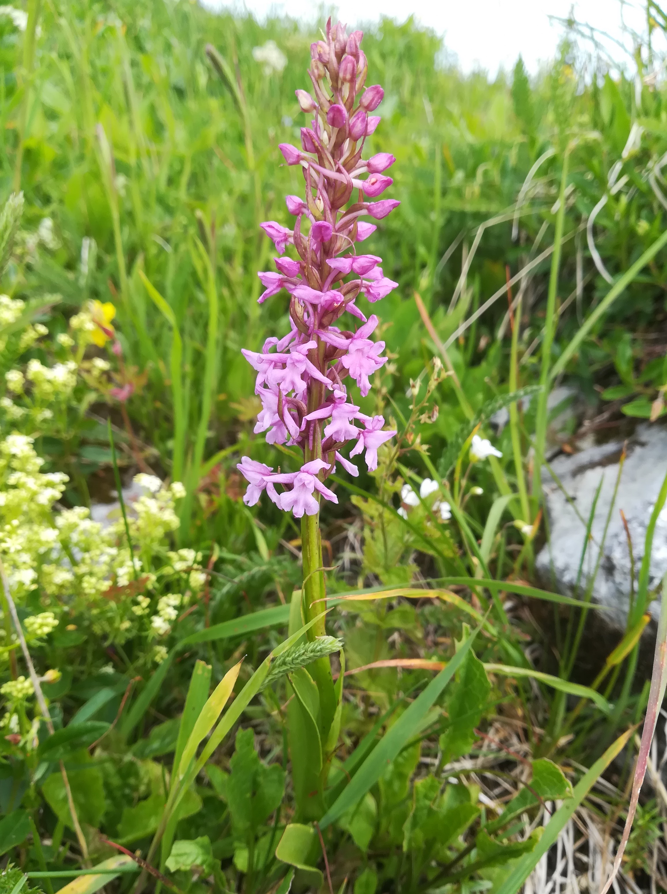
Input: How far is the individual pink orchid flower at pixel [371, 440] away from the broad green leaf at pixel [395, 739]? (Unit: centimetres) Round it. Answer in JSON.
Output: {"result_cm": 8}
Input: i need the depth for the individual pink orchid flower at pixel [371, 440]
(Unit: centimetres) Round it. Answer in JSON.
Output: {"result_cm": 17}
